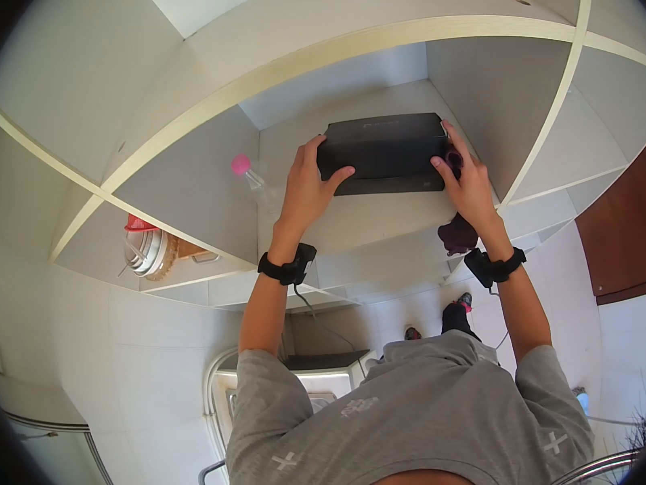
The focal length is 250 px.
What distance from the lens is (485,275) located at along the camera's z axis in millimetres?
350

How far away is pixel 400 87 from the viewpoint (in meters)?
0.491

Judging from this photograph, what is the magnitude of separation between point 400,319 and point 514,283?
1.216 meters

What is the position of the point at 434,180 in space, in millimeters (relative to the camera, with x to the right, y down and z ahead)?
(183, -101, 370)

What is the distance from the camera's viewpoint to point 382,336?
1405mm

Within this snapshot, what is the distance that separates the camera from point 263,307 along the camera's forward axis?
0.368 m

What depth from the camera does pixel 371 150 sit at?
0.356 meters

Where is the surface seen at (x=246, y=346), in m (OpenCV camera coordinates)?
(-0.128, 0.172, 0.371)

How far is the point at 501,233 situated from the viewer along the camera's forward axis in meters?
0.295

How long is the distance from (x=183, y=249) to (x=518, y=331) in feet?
2.371

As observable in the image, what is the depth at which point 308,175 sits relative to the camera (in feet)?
1.139

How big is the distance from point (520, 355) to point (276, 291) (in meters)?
0.428

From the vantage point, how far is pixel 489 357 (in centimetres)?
45.8

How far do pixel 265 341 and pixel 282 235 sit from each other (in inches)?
6.90

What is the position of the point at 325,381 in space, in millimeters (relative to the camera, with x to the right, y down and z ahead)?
(1, 445, 710)

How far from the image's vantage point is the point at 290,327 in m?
1.537

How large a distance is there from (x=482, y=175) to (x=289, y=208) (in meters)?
0.285
